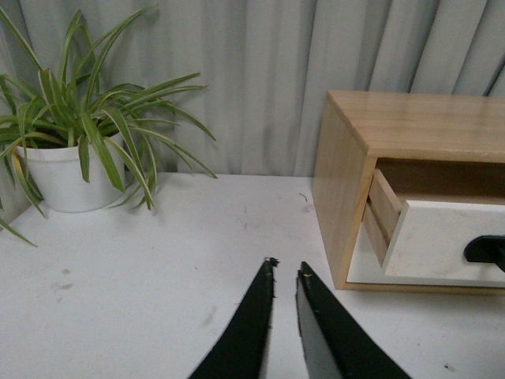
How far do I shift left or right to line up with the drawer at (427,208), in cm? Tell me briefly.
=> My estimate is 13.0 cm to the right.
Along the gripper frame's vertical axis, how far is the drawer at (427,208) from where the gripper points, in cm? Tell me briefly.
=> It's 6.4 cm down in the gripper's frame.
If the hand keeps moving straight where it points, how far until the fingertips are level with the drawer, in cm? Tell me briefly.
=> About 13.1 cm.
